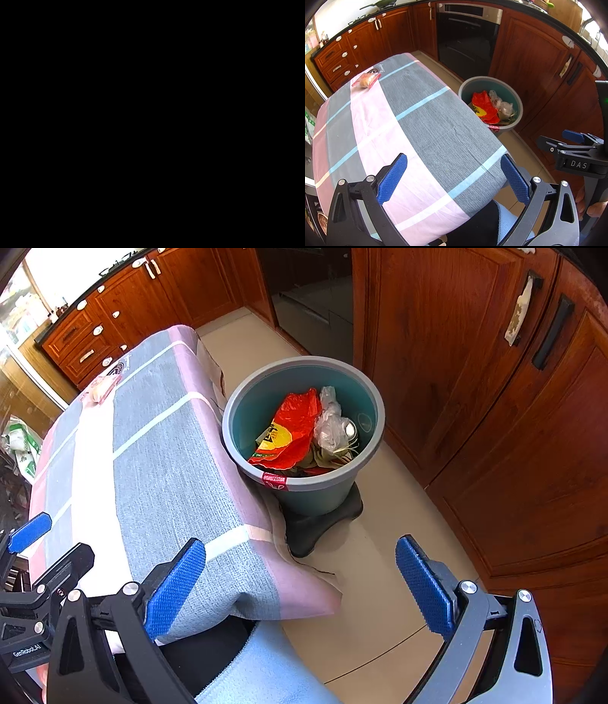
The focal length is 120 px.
Quick one: the black oven at (x=467, y=43) or the small wrapped snack packet at (x=366, y=80), which is farther out from the camera?
the black oven
How far off is the grey-green trash bin at (x=518, y=107) from the small wrapped snack packet at (x=366, y=80)? Use centimetres.
54.8 cm
In this picture, how far from the camera is the table at (x=422, y=123)? Use centimetres.
25.6 cm
What distance separates the red bag at (x=484, y=106) from the camera? Use centimetres.
43.1 cm
Estimate depth: the grey-green trash bin at (x=518, y=107). Use centimetres.
36.6 cm
If I'm looking through this camera, how far away is point (x=383, y=69)? Use centimetres.
37.4 cm
How much extra depth does point (x=407, y=66) have over point (x=540, y=147)? Use centimetres.
24.3 cm
